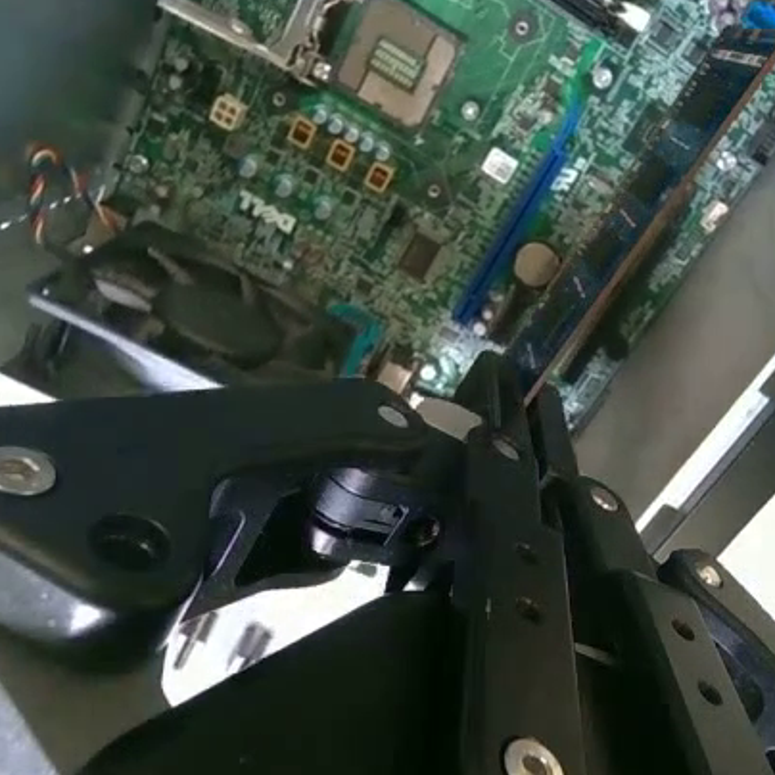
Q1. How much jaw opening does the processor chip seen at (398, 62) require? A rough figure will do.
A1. 4 centimetres

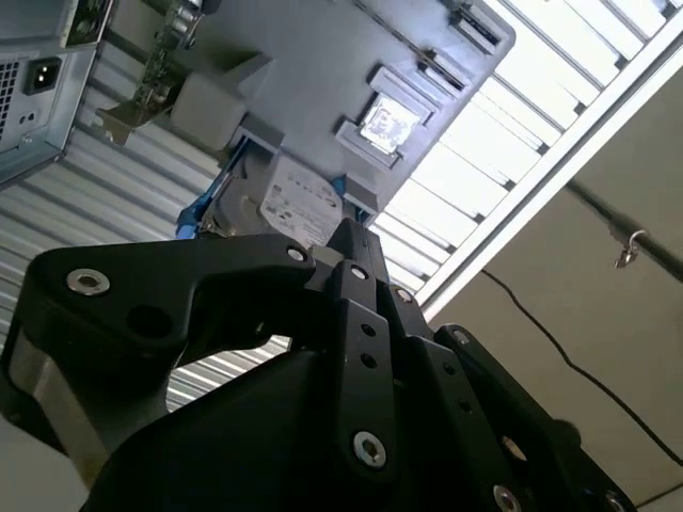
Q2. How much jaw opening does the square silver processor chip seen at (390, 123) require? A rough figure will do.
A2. 4 centimetres

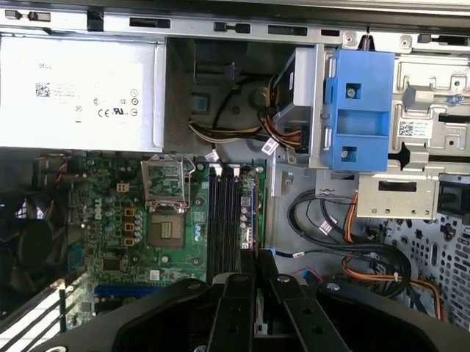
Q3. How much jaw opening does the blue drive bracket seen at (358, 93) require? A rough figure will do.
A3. 5 centimetres

